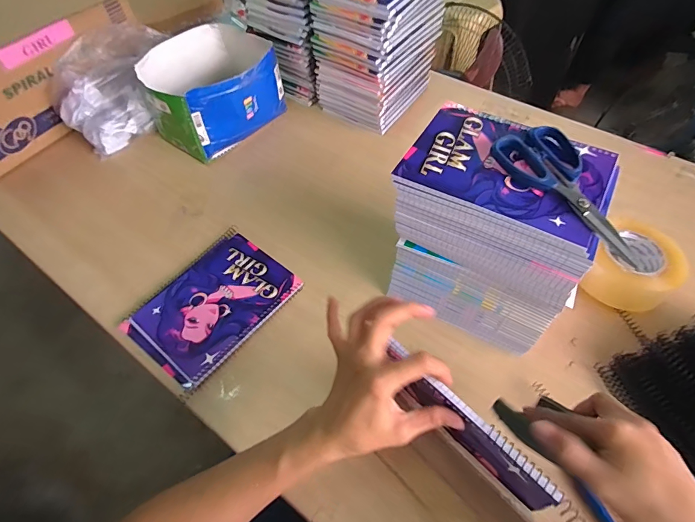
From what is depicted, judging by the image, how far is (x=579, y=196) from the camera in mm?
367

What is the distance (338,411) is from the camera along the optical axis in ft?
1.080

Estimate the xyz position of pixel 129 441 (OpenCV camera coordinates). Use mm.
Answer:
(-893, 738, 1589)

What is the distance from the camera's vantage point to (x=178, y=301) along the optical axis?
0.560 meters

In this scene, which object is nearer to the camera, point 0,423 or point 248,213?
point 248,213

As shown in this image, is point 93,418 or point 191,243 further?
point 93,418

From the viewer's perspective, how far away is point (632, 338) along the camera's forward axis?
0.509 meters

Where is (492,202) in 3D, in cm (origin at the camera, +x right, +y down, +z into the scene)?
(14.0, -5.7, 37.4)

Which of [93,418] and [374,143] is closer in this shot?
[374,143]

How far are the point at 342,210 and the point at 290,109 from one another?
1.002 feet

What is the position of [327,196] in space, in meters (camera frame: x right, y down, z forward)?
(-0.037, -0.118, 0.713)

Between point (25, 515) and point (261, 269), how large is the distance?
170.3 cm

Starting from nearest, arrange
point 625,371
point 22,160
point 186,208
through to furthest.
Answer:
point 625,371
point 186,208
point 22,160

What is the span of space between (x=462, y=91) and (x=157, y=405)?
5.380 ft

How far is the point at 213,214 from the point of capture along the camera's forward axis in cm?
68.2

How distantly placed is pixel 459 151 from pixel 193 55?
0.639 metres

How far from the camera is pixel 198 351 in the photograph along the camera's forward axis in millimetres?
518

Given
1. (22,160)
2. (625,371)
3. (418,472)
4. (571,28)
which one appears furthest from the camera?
(571,28)

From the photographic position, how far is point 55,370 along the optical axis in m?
1.703

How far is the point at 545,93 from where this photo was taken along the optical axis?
2110 mm

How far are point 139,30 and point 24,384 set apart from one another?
5.378 ft

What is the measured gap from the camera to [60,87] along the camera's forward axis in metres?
0.773

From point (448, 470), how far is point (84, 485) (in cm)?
172.7
